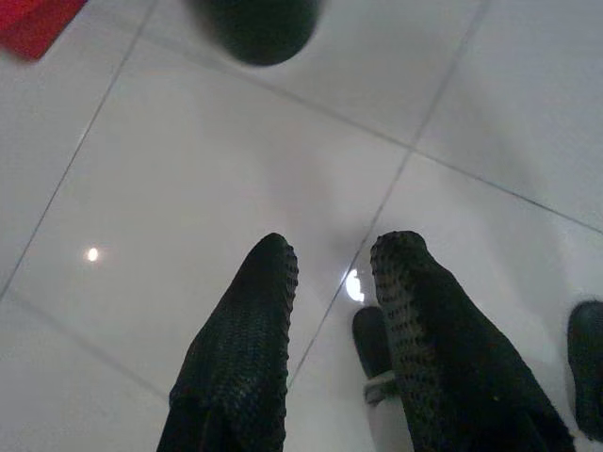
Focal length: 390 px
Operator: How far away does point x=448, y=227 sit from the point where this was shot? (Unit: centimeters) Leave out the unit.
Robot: 59.6
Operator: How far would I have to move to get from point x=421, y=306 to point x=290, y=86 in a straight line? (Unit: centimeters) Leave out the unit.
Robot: 65.8
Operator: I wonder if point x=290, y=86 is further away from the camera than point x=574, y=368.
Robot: yep
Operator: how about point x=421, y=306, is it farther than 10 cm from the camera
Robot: nope
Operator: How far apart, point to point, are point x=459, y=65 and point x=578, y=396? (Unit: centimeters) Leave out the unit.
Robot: 53.2
